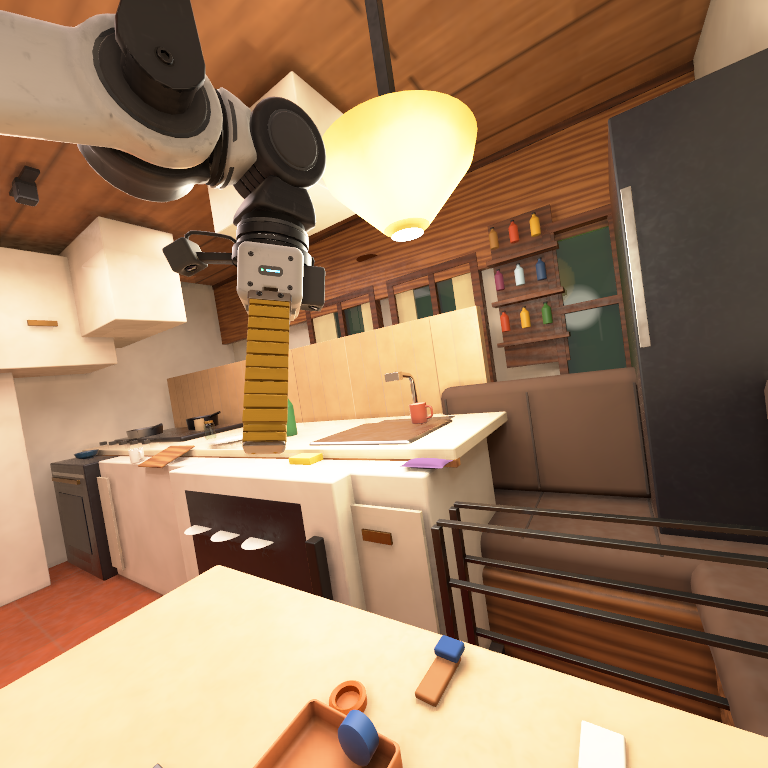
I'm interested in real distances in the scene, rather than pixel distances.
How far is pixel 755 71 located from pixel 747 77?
0.061 feet

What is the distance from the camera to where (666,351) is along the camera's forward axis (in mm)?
1185

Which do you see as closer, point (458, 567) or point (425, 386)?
point (458, 567)

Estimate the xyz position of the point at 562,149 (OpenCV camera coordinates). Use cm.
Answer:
(113.8, -149.5, 222.7)

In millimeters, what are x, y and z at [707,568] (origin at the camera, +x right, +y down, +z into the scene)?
(962, 549, 1039)

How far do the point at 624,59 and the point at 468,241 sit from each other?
3.871ft

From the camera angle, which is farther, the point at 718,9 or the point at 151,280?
the point at 151,280

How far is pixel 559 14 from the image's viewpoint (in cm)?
149.4

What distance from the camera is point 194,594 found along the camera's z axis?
0.85 m

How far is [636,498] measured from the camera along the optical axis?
5.079ft

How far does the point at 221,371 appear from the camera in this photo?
3.20 metres

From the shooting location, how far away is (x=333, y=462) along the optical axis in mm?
1446

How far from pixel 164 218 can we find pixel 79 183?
568 millimetres

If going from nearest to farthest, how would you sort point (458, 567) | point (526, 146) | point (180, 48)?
point (180, 48), point (458, 567), point (526, 146)

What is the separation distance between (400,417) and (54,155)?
2.36 m

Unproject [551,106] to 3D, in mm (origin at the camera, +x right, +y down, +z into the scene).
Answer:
(986, -1633, 2056)

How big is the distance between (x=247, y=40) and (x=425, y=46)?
0.76 meters

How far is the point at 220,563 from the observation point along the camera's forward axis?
161.3 cm

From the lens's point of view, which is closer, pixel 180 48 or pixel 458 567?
pixel 180 48

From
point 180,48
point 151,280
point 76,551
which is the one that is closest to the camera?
point 180,48

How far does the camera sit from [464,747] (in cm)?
42.5

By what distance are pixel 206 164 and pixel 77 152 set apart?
7.943 ft

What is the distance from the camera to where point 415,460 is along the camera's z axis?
1179mm
